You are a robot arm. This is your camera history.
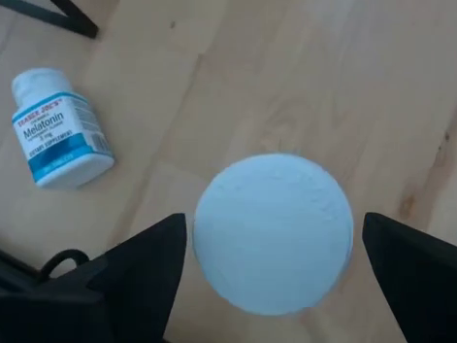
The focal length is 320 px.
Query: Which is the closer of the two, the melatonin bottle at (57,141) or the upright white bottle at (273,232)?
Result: The upright white bottle.
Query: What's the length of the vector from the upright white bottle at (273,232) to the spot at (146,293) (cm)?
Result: About 4.1 cm.
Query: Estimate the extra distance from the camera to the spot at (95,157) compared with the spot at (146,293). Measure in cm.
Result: About 15.2 cm.
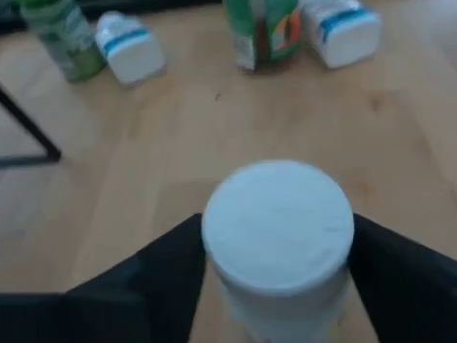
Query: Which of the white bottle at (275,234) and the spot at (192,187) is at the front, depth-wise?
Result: The white bottle at (275,234).
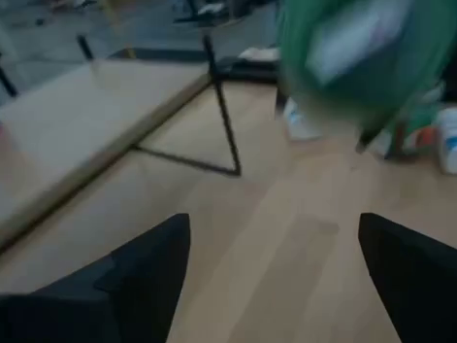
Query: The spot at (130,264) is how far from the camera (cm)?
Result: About 7.1 cm.
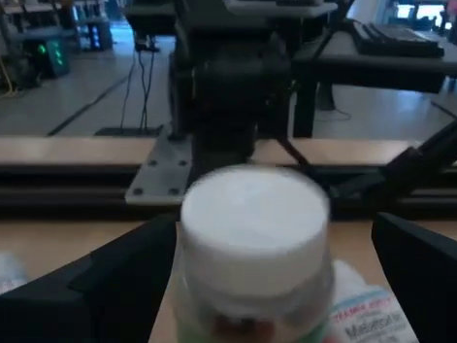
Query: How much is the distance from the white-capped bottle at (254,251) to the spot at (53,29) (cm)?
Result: About 484.0 cm.
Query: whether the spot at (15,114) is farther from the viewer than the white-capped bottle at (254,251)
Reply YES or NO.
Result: YES.
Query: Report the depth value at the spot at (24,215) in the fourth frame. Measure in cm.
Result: About 28.3 cm.
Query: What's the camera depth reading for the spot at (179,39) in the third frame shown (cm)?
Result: About 378.1 cm.
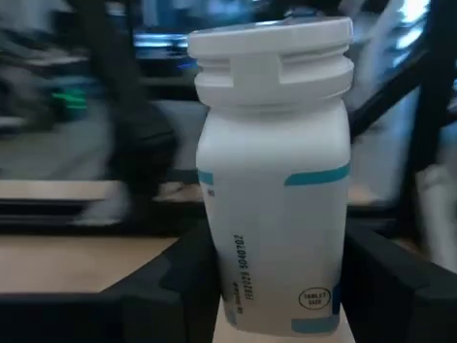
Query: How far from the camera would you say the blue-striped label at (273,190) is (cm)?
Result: About 6.9 cm.
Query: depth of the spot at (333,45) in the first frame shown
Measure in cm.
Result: About 23.4 cm.
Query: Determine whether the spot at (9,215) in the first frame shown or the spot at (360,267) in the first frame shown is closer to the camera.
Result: The spot at (360,267) in the first frame shown.
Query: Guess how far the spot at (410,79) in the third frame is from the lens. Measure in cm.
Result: About 14.4 cm.
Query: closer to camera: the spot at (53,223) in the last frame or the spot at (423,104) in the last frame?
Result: The spot at (423,104) in the last frame.
